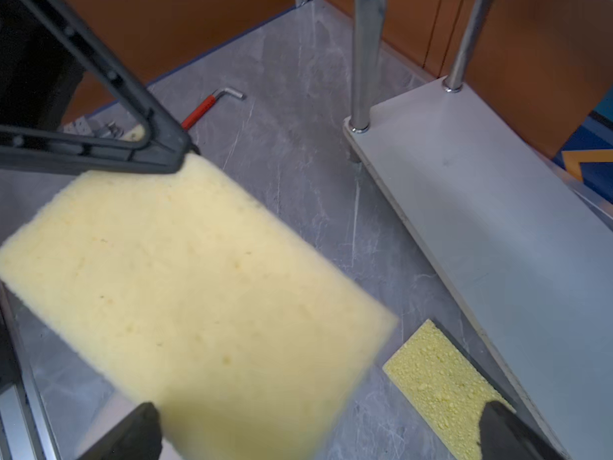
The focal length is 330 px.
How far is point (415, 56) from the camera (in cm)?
65.7
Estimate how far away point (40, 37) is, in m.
0.13
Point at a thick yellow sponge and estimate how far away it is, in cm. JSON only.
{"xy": [428, 368], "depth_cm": 37.7}
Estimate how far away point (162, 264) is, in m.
0.12
